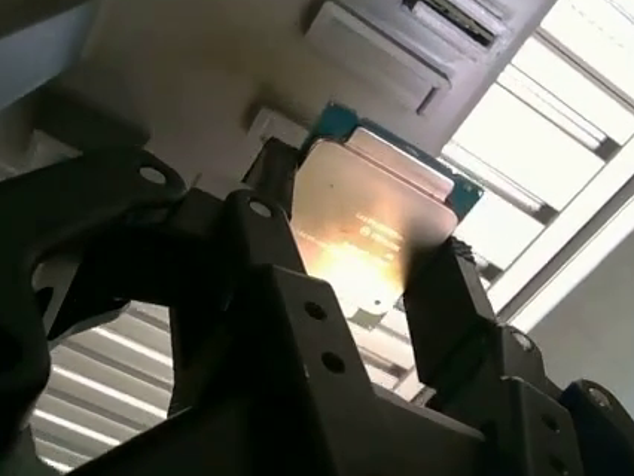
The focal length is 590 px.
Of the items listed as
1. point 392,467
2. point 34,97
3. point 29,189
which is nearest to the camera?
point 392,467

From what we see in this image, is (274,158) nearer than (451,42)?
Yes

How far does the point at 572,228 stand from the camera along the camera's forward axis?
277 mm

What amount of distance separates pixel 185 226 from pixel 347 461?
0.059m

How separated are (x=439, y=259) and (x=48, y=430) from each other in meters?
0.306

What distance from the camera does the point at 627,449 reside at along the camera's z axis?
0.097m

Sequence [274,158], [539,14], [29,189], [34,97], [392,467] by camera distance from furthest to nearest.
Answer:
1. [34,97]
2. [539,14]
3. [274,158]
4. [29,189]
5. [392,467]

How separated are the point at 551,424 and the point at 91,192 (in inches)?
3.23

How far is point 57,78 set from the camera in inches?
9.50

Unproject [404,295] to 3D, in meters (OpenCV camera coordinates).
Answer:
(0.023, 0.015, 0.154)

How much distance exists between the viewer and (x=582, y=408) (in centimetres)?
10.6

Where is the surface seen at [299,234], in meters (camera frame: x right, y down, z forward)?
(-0.004, -0.001, 0.142)

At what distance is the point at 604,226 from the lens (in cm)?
27.5

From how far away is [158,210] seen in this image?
4.23 inches

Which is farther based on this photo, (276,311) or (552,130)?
(552,130)

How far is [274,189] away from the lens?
0.409ft

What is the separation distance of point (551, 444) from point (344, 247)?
7.1cm

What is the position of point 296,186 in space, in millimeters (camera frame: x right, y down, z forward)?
(-5, -12, 138)

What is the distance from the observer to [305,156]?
136 mm

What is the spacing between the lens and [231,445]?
7.2 cm

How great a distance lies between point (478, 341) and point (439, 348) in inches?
0.46

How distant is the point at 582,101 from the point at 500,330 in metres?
0.168

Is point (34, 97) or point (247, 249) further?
point (34, 97)
